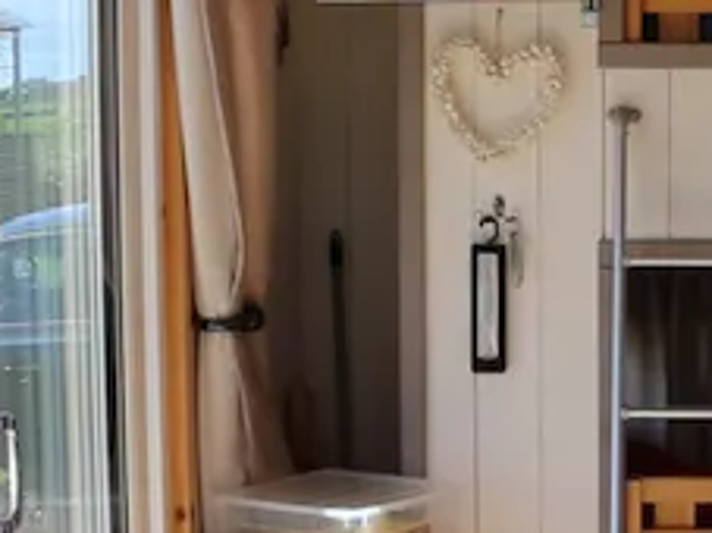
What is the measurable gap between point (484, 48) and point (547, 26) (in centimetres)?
13

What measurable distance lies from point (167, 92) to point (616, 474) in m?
1.08

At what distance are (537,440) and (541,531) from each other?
0.18 meters

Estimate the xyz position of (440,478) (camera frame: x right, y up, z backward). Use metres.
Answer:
(0.16, -0.41, -3.96)

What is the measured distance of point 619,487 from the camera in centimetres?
380

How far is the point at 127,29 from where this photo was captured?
3.66 metres

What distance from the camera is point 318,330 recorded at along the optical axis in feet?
14.0

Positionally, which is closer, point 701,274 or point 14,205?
point 14,205

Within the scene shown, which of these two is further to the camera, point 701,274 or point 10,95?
point 701,274

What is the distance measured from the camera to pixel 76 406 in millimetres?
3422

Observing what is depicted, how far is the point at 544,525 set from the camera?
3.93m

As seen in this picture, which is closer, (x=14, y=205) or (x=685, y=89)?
(x=14, y=205)

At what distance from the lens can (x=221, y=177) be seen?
3.79 m

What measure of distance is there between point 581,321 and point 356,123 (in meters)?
0.67

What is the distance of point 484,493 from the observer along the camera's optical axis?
3946mm

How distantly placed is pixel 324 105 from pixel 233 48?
1.59 feet

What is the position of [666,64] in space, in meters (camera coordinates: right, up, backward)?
(0.58, 0.38, -3.77)

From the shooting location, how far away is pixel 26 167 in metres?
3.18

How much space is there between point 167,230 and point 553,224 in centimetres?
72

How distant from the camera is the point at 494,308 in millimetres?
3890

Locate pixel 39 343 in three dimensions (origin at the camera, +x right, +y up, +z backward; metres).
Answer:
(-0.48, -0.12, -3.24)
